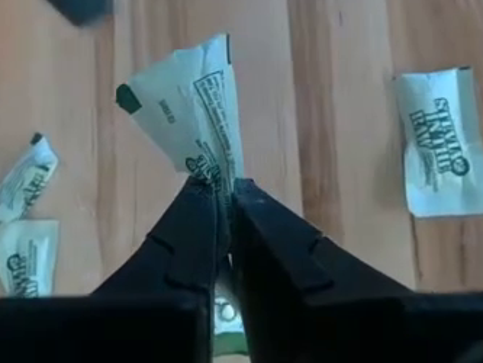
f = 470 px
To grasp the pale green-and-white packet located at (446, 166), the gripper must open about 3.2 cm.
In the real world, the longest dimension of the pale green-and-white packet located at (446, 166) is about 6.1 cm.
